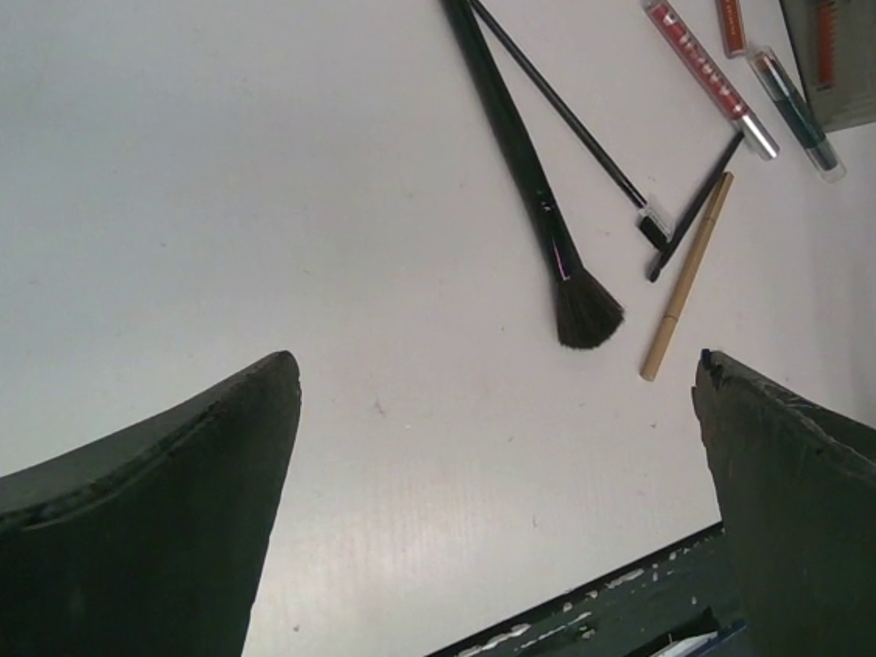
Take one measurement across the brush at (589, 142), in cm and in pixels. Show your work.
Actual size ≈ 16.1 cm
Edge pixels: (492, 14), (667, 244)
Size in the image = √((667 − 492)² + (244 − 14)²) = 289 px
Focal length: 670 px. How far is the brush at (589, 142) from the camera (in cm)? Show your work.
Distance from the camera = focal length × actual size / size in the image = 670 × 16.1 / 289 = 37.3 cm
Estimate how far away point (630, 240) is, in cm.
38.0
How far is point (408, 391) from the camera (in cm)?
29.0
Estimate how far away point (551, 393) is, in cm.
33.8
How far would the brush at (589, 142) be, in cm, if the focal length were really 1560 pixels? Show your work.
Distance from the camera = focal length × actual size / size in the image = 1560 × 16.1 / 289 = 86.9 cm
